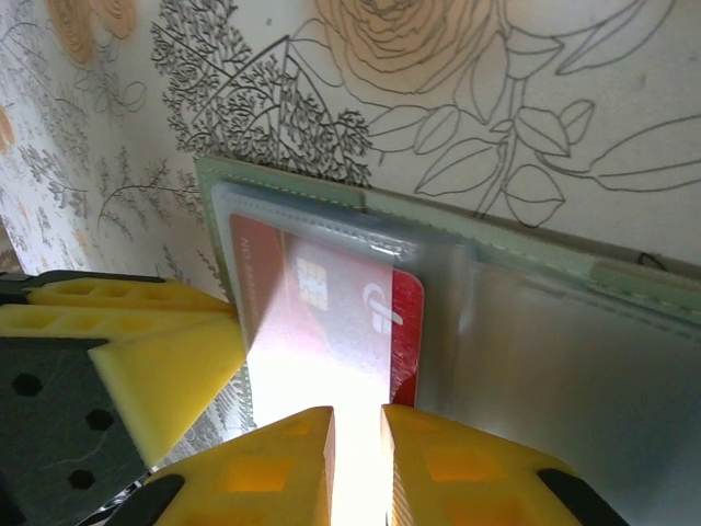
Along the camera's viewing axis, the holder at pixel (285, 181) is ten centimetres out.
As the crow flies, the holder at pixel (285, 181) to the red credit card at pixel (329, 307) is three centimetres.
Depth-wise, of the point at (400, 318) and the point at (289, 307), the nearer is the point at (400, 318).
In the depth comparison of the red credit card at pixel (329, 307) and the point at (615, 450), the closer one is the point at (615, 450).
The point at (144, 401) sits eleven centimetres from the camera.
